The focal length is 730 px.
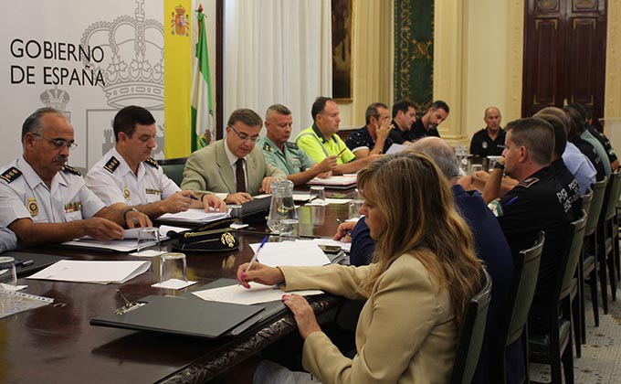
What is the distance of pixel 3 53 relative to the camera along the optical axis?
13.3 feet

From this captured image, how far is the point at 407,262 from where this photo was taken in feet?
5.64

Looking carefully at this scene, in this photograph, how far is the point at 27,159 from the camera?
320 centimetres

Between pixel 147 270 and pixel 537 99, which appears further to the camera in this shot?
pixel 537 99

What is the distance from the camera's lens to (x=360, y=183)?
1872 mm

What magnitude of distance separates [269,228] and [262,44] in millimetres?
4206

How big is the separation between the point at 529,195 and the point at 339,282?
1.35m

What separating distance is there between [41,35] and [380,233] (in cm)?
320

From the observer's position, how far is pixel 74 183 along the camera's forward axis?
338 cm

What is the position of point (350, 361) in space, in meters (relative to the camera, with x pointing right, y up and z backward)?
(0.10, -0.42, -1.83)

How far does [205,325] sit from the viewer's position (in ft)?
5.68

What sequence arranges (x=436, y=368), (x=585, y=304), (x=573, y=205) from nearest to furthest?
(x=436, y=368), (x=573, y=205), (x=585, y=304)

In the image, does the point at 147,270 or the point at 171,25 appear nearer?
the point at 147,270

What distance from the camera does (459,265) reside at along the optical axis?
1.77 meters

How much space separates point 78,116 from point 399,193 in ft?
11.0

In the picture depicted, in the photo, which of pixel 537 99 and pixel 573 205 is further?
pixel 537 99

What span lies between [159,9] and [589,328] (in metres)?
3.65

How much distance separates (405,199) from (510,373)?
0.88 metres

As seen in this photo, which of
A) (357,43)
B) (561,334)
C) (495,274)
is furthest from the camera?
(357,43)

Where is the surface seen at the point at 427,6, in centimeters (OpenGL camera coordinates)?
(172, 272, -1078)

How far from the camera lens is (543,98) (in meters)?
11.2

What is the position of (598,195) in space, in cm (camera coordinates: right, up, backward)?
(158, -2, -404)

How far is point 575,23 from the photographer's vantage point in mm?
10961
